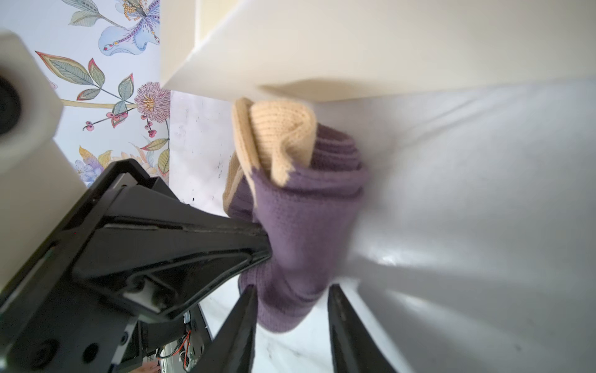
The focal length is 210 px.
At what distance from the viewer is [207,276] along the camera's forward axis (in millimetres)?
121

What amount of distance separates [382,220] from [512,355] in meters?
0.049

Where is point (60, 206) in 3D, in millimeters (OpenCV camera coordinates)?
(-117, 14, 106)

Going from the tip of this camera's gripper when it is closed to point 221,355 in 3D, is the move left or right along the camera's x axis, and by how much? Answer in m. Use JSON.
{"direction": "left", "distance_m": 0.019}

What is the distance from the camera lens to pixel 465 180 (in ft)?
0.213

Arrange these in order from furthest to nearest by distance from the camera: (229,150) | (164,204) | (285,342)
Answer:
(229,150) > (285,342) > (164,204)

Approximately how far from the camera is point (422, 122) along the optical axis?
7.3cm

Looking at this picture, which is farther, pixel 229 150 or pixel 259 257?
pixel 229 150

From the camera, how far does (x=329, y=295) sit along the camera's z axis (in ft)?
0.294

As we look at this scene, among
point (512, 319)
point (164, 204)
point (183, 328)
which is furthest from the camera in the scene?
point (183, 328)

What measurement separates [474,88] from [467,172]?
0.92 inches

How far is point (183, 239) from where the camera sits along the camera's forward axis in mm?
100

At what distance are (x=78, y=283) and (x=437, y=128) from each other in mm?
152

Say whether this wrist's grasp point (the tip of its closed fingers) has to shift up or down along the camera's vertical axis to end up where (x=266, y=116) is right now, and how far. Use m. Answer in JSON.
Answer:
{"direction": "up", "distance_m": 0.071}

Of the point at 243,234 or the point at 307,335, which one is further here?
the point at 307,335

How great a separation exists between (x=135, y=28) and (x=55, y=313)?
2.031 feet

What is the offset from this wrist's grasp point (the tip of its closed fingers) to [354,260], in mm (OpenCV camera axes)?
(32, -13, 7)

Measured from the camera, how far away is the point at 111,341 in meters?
0.104

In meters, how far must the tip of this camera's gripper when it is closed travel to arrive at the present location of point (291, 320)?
0.021

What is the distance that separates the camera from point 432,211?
7.4 centimetres

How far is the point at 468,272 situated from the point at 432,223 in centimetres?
1.7

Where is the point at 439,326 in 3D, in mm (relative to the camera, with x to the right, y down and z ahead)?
(53, 50, 74)

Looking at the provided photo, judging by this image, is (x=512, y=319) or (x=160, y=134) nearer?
(x=512, y=319)

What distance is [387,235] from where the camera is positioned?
88 millimetres

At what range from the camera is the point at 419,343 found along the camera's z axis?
79mm

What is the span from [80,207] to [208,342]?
0.856ft

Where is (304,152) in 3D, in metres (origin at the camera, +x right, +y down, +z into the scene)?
(0.004, -0.008, 0.072)
